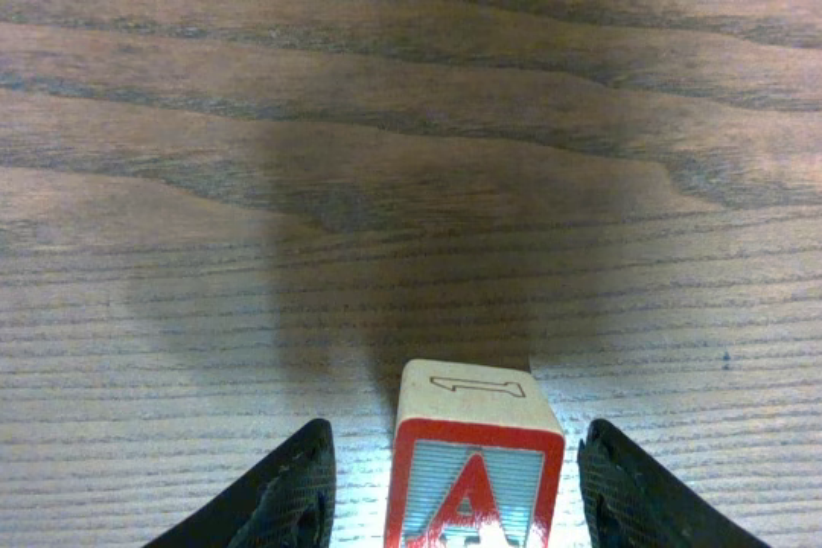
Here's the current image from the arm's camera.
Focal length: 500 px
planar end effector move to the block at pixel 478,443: 0.005 m right, then 0.009 m up
